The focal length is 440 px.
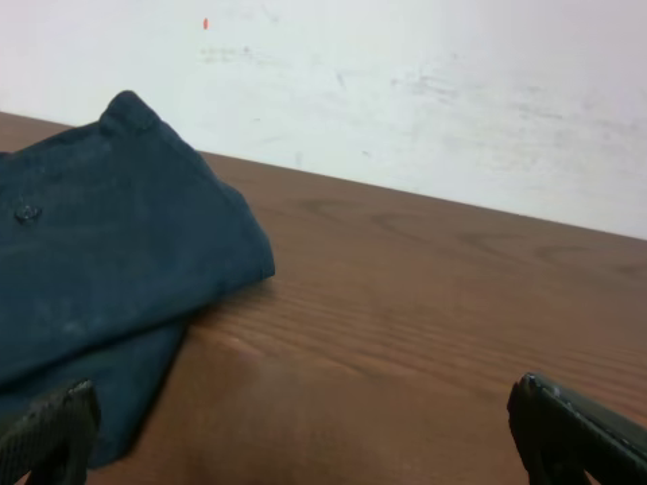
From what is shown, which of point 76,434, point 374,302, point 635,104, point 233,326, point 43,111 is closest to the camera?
point 76,434

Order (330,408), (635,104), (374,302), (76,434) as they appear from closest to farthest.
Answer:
(76,434) → (330,408) → (374,302) → (635,104)

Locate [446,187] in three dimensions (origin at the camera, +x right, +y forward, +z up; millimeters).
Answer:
(169, 612, 75)

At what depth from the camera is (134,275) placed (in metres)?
0.254

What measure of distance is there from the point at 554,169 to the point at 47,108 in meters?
0.699

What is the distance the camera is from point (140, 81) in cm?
56.9

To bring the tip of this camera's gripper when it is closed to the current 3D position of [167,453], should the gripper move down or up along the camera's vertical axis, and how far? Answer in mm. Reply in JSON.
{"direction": "down", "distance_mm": 86}

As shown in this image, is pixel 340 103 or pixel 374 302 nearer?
pixel 374 302

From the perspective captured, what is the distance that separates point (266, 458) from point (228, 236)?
0.143 metres

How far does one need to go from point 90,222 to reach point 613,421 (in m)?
0.295

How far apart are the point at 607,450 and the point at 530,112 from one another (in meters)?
0.564

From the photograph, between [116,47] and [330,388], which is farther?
[116,47]

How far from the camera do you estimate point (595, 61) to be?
1.703ft

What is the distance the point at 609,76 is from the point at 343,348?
0.465m

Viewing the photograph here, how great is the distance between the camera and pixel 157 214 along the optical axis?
0.299 metres

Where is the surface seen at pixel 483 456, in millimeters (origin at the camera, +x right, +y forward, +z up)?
(103, 284, -138)

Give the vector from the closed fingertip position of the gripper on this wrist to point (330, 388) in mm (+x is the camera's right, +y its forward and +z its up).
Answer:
(9, 211, -68)

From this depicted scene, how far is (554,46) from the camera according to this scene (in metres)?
0.514

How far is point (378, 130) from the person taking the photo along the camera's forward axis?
0.577 metres

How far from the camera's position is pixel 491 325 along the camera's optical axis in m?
0.401

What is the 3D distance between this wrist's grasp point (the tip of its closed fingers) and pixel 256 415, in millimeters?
199

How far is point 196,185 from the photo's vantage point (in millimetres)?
318

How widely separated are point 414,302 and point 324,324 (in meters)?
0.097

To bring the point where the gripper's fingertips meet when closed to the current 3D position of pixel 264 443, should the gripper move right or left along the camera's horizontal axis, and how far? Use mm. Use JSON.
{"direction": "left", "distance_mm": 31}

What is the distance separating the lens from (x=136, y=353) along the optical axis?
25.2cm

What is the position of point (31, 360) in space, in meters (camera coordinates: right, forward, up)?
(-0.149, 0.215, -0.060)
